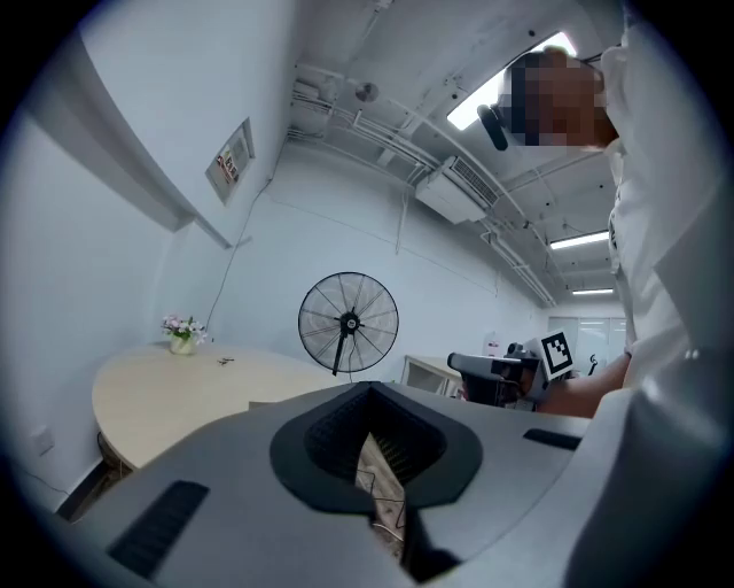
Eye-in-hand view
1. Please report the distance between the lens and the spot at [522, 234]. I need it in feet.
9.2
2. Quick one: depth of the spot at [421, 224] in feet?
8.2
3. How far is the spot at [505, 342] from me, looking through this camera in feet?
10.7
